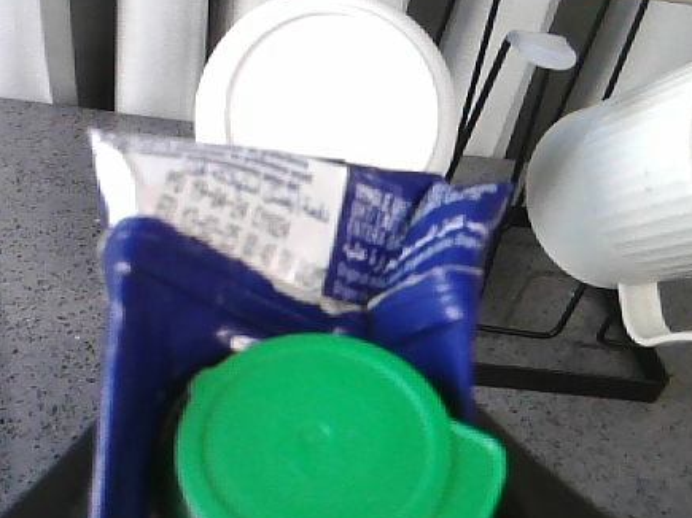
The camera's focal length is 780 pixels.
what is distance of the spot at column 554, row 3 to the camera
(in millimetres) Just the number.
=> 460
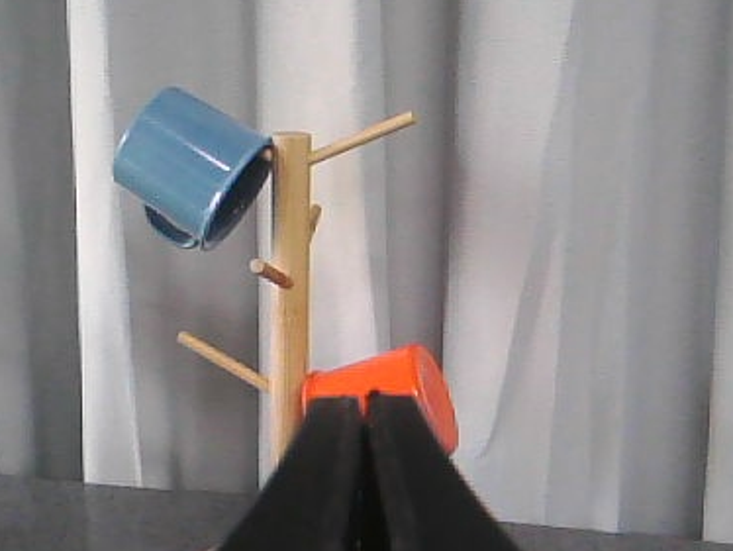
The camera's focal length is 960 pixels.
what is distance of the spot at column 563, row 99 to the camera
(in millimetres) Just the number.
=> 602
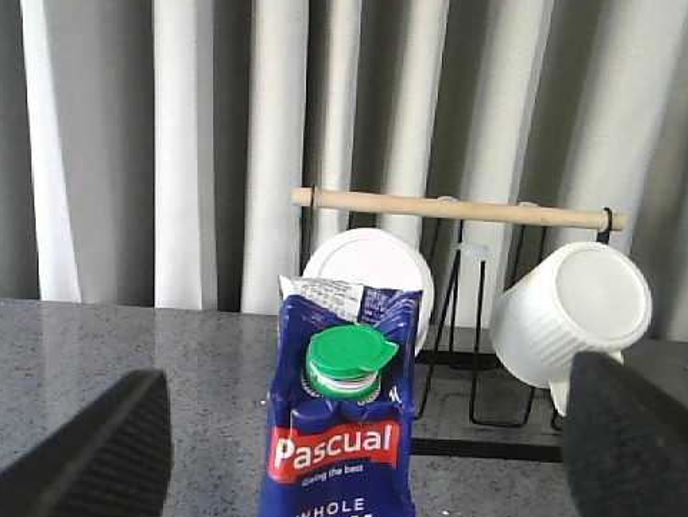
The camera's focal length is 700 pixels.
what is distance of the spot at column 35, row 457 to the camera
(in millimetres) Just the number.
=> 83
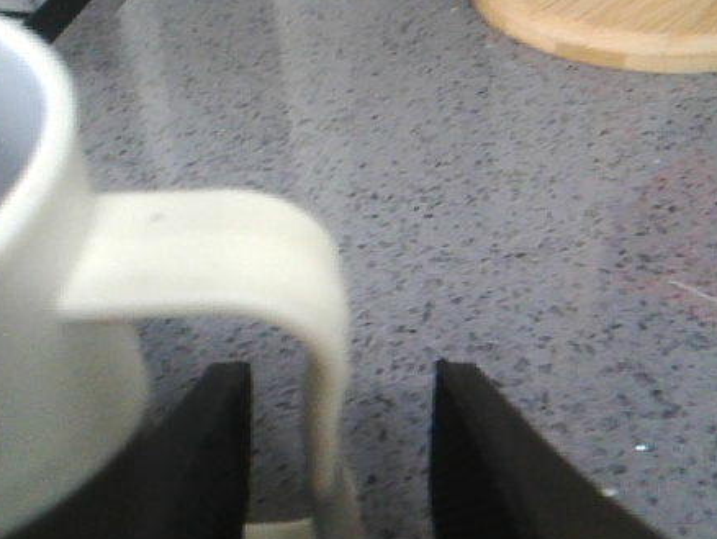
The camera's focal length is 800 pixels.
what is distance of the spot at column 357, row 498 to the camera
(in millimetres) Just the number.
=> 159
